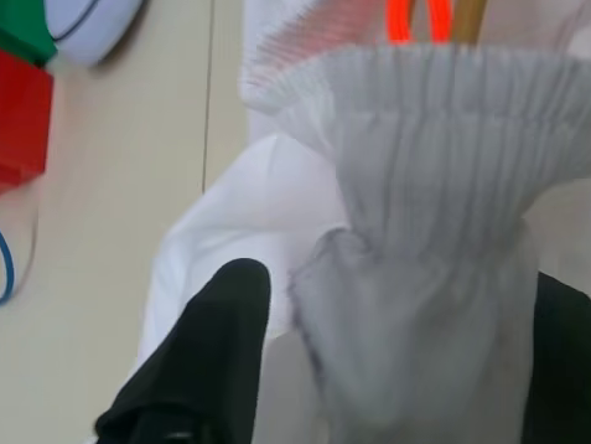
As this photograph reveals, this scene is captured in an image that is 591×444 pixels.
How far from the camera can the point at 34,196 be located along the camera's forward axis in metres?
0.43

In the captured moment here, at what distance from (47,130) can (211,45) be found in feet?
0.63

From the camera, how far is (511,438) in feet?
0.20

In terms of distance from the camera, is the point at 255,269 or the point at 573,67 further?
the point at 255,269

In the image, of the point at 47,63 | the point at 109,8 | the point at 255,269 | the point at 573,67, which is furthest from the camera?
the point at 47,63

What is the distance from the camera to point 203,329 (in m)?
0.07

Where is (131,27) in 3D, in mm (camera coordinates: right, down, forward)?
(-126, -151, 392)

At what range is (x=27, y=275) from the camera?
1.327 feet

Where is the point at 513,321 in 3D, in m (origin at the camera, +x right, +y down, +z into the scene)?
(0.029, 0.013, 0.062)

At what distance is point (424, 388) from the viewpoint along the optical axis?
6.1 centimetres

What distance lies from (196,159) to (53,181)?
17.2 centimetres

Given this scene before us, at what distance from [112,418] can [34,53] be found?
46.8 centimetres

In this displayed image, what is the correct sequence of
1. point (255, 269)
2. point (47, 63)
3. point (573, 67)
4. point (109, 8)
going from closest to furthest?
point (573, 67) < point (255, 269) < point (109, 8) < point (47, 63)

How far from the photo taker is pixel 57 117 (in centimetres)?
43.3

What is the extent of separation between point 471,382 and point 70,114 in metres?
0.43

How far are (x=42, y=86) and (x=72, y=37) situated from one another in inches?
3.84

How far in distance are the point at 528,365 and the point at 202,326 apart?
0.148 feet

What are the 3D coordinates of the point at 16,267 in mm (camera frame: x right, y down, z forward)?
(-230, 38, 418)

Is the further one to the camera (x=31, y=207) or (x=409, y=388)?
(x=31, y=207)

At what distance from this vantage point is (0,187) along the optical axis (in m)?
0.43

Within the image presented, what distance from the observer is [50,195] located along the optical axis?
16.20 inches

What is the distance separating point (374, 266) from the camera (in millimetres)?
64
